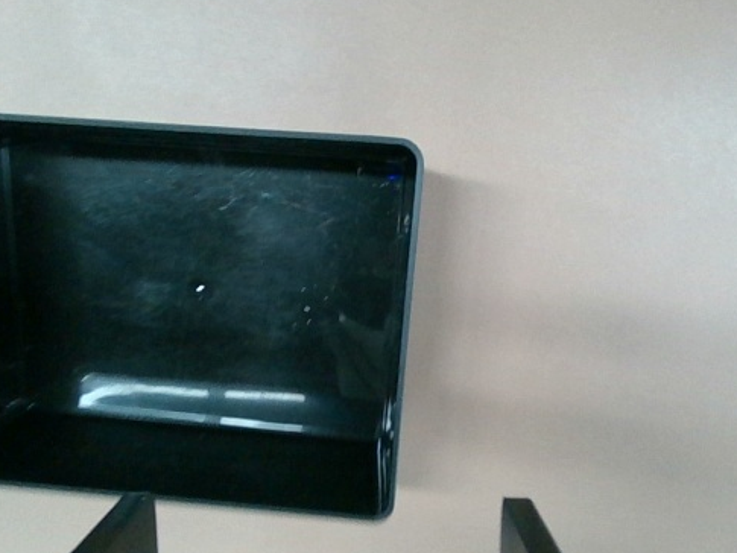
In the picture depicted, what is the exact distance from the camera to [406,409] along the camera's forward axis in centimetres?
46.3

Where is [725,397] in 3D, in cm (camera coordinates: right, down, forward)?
(27.6, 9.3, 44.6)

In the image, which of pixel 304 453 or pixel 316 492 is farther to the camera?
pixel 304 453

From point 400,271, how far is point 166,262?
0.593ft

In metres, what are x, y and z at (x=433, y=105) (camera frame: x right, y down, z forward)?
(0.047, -0.122, 0.423)

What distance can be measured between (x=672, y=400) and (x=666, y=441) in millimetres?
34

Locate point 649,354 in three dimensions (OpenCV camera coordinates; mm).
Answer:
(215, 60, 443)

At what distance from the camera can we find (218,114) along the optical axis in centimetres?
43.4

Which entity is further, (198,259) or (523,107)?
(198,259)

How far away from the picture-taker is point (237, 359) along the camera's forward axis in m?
0.47

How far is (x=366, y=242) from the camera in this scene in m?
0.44

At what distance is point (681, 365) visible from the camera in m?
0.44

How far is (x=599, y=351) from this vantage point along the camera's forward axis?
446mm

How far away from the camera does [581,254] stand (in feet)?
1.42

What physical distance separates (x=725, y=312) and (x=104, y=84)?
0.49 metres

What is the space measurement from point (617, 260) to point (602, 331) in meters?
0.06

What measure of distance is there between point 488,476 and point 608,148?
0.27 meters

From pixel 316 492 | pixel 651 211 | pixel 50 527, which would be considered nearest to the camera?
pixel 316 492

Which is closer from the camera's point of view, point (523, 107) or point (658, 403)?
point (523, 107)

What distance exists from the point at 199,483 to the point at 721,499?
1.331 ft

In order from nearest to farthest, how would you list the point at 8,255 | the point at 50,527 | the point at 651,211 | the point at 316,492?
1. the point at 316,492
2. the point at 651,211
3. the point at 8,255
4. the point at 50,527

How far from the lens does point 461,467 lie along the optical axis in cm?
46.9

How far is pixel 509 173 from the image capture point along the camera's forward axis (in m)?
0.43
